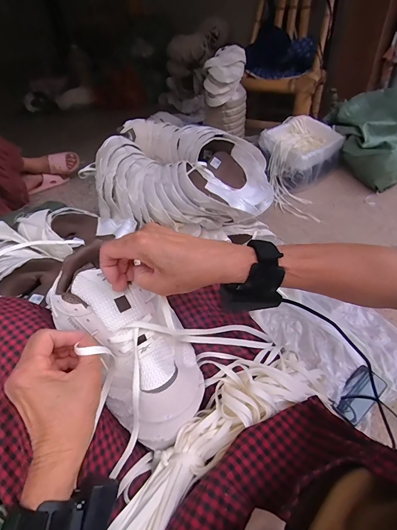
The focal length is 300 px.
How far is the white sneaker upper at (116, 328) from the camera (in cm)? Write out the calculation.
Edge pixels: (72, 254), (182, 426)
True size: about 25.5 cm
Apparent size = sqrt((182 - 72)^2 + (426 - 254)^2) = 204 px
Depth = focal length * true size / apparent size = 300 * 25.5 / 204 = 37.5 cm
